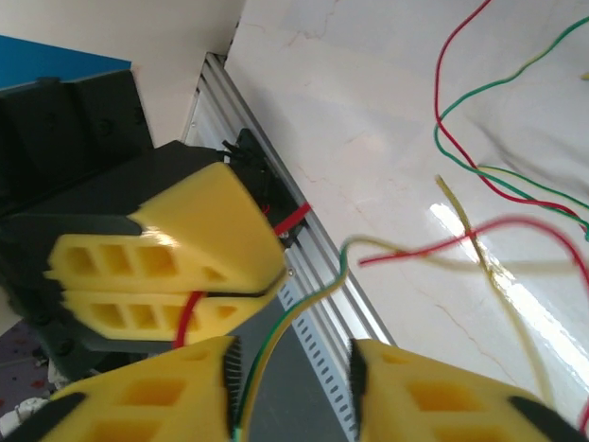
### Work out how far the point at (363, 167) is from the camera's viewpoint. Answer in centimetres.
38 cm.

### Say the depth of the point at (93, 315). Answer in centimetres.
11 cm.

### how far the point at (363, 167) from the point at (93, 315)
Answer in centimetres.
31 cm.

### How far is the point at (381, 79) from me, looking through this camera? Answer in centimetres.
36 cm.

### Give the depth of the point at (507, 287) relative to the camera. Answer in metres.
0.27 m.

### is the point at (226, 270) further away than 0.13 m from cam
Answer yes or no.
No.

